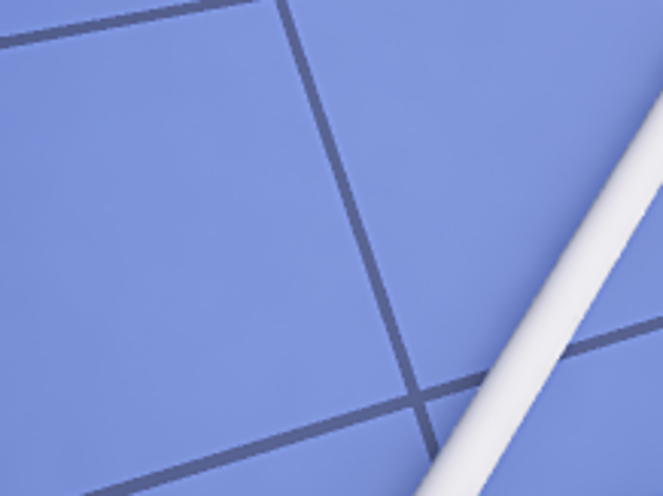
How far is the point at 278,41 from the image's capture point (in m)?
0.134

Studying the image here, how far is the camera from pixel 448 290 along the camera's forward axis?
0.130 meters

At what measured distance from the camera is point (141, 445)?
11.7 centimetres

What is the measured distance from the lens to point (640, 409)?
0.131 meters

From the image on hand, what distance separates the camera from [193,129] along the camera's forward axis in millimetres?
129

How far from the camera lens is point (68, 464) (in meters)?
0.114

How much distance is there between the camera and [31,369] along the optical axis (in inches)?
4.58

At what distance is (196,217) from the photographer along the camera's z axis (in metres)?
0.125
